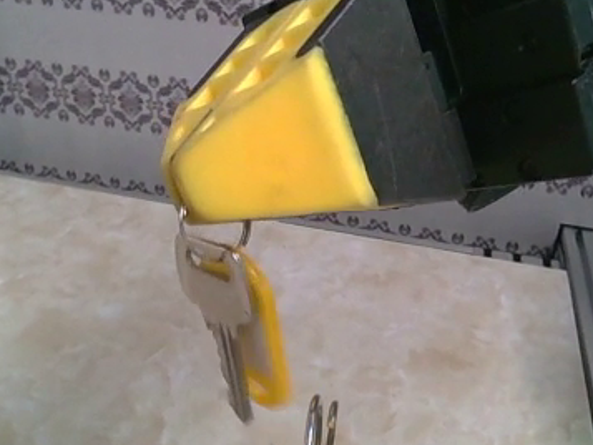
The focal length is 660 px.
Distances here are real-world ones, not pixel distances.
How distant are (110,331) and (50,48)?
39.3 cm

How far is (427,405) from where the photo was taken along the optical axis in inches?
17.87

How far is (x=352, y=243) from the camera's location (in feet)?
2.110

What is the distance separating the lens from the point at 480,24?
0.536ft

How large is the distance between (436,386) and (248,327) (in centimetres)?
35.7

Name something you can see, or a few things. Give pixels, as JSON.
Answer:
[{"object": "small split ring", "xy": [216, 238]}]

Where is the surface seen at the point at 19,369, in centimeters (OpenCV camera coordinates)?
(-20.1, 10.7, 46.8)

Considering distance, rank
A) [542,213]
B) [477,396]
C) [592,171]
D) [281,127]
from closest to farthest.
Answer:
1. [281,127]
2. [592,171]
3. [477,396]
4. [542,213]

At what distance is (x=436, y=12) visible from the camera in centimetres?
16.3

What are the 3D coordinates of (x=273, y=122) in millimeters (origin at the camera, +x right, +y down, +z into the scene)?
(-5, -20, 133)

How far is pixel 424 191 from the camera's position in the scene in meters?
0.150

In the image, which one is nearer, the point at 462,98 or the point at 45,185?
the point at 462,98

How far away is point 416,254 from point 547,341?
0.500 ft

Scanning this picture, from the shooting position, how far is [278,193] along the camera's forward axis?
0.449ft

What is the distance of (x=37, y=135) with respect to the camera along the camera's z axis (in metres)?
0.810

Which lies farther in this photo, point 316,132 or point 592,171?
point 592,171

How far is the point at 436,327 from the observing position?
53.2 centimetres

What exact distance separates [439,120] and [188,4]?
584 millimetres
